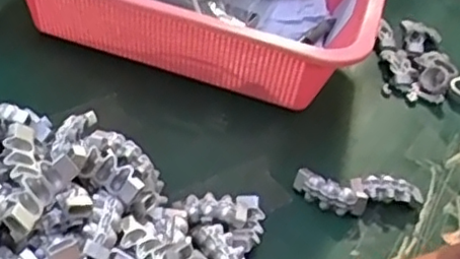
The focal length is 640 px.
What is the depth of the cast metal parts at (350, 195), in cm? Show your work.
Opposite edges: (292, 187), (423, 198)
Real size ≈ 9.0 cm
Apparent size = sqrt((423 - 292)^2 + (198 - 187)^2) = 131 px
Distance = focal length * real size / apparent size = 640 * 9.0 / 131 = 44.0 cm
